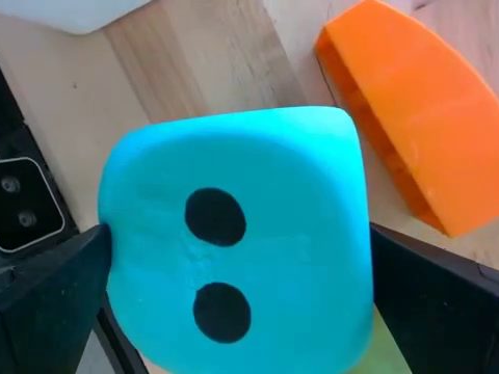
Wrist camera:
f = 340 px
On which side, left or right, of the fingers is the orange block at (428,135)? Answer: Looks like right.
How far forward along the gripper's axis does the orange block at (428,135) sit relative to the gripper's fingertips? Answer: 8 millimetres forward.
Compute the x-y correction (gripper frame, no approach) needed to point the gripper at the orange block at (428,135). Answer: You'd move 58 millimetres right and 34 millimetres up.
